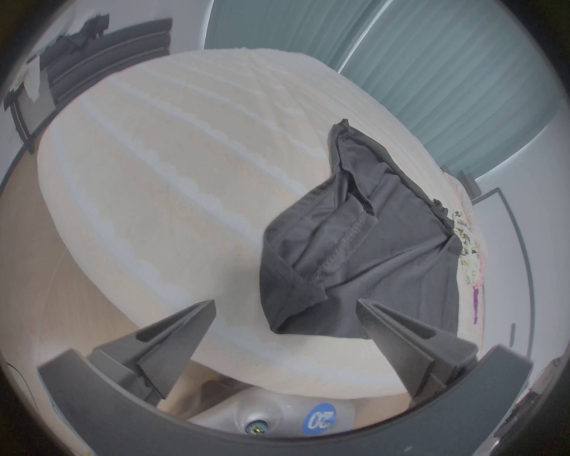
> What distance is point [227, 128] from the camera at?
It's roughly 16.9 centimeters from the lens.
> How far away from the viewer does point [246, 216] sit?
Maybe 13.7 centimeters.
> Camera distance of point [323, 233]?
Point [323, 233] sits about 14.9 centimeters away.
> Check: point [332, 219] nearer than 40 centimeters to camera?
yes
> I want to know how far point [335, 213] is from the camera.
I'd say 16.6 centimeters.
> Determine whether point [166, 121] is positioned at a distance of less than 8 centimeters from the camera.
no
